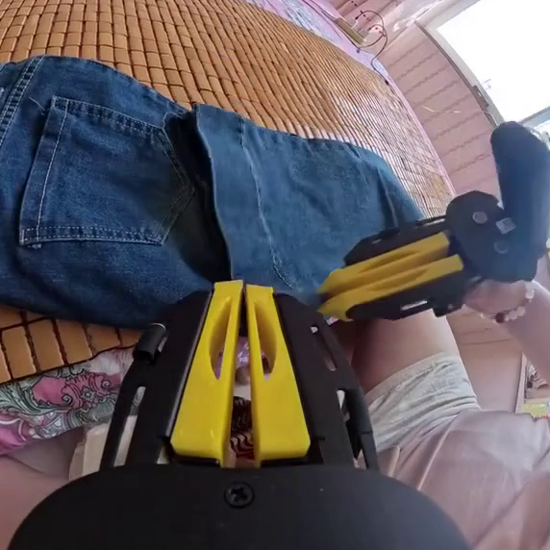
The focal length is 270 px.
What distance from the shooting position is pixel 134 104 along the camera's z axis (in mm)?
227

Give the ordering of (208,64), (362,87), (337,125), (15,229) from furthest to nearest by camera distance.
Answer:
(362,87) → (337,125) → (208,64) → (15,229)

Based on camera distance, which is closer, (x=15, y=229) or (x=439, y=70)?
(x=15, y=229)

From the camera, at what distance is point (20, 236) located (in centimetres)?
13.9

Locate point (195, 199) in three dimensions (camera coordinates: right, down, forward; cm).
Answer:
(-8.0, -7.7, 26.1)

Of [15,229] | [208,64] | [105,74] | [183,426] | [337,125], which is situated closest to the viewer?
[183,426]

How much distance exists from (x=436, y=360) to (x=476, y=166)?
173.4cm

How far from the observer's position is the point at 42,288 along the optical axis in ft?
0.50

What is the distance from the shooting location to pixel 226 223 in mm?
253

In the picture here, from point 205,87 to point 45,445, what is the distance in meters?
0.51

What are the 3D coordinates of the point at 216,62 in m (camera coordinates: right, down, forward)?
(-0.097, -0.390, 0.398)

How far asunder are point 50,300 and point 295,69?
2.301ft

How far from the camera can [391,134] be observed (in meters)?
0.83

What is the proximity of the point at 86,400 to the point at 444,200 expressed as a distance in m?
1.27

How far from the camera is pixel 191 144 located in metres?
0.27

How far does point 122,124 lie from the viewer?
21.6 centimetres

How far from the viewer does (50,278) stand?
15.5 cm

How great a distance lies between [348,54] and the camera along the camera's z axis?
0.93 metres

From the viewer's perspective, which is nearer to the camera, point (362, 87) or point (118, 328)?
point (118, 328)

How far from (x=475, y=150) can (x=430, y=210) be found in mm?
1154

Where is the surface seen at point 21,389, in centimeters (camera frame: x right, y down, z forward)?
(-20.5, 9.4, 14.5)

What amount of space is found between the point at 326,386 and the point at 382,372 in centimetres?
36.7
